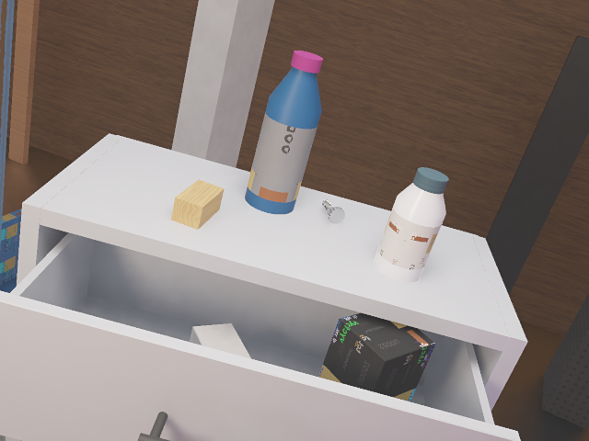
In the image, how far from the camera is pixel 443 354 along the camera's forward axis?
675 millimetres

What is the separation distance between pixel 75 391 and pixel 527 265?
10.627ft

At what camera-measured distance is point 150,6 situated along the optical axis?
132.47 inches

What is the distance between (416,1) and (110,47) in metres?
1.706

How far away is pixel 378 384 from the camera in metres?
0.539

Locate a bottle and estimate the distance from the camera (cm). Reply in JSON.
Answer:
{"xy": [286, 138], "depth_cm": 62.3}

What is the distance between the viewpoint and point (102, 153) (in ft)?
2.246

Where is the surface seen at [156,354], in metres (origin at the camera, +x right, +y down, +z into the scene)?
(-0.103, 0.100, 0.465)

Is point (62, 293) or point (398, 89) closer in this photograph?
point (62, 293)

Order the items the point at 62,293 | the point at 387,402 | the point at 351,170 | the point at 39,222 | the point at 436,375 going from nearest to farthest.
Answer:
1. the point at 387,402
2. the point at 39,222
3. the point at 62,293
4. the point at 436,375
5. the point at 351,170

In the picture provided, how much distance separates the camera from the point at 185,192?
59.7 cm

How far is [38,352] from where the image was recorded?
0.475 m

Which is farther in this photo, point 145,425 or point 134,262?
point 134,262

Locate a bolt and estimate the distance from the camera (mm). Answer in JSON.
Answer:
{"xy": [334, 213], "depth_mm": 671}

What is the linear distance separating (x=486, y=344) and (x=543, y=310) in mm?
3161

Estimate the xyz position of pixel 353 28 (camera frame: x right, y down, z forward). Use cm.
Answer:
(30.1, -97.7, 314.3)

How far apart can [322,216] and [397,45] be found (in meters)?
2.634

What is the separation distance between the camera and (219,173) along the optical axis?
721mm

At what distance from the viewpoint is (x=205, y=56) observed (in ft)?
6.448
